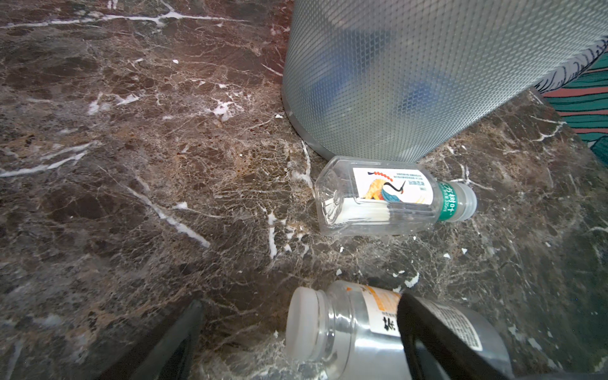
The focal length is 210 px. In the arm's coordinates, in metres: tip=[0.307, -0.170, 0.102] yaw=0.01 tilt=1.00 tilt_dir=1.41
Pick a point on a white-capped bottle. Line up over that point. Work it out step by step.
White-capped bottle: at (376, 197)
Where the gripper would land: (266, 309)
Offset right in the image ~ 0.073 m
Offset up in the image ~ 0.071 m
Image right, in the arm's axes = (cos(yaw), sin(yaw)) = (cos(0.01), sin(0.01)) = (1.000, 0.010)
Image up, in the arm's axes = (-sin(yaw), cos(yaw)) = (-0.010, 1.000)
Move = offset right * image right + offset up * image up = 0.073 * (1.000, 0.010) + 0.071 * (-0.010, 1.000) = (0.072, 0.072) m
New position = tip + move = (0.307, -0.170) + (0.072, 0.072) = (0.379, -0.098) m
Distance to move = sqrt(0.072**2 + 0.072**2) = 0.102 m
Lined up before moving (within 0.02 m)? 0.102 >= 0.02, so no
